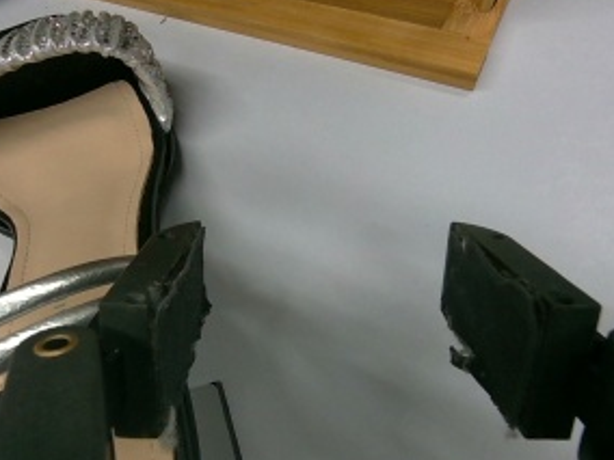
1. Please compare the point at (422,219) and the point at (574,411) and say which is nearer to the camera.
point at (574,411)
2. Tell me the distance between the point at (422,219) and the point at (513,368). (in cm) No need to be exact. Leave out the unit.
10
3. how much behind the point at (204,353) is the point at (554,115)
(in cm) No need to be exact. Leave out the unit.
3
4. Looking at this photo, what's the depth of the point at (167,206)? (in cm) No need to be exact. Leave out the unit.
18
5. Hey, which is nearer the camera, the point at (513,368) or the point at (349,307)?
point at (513,368)
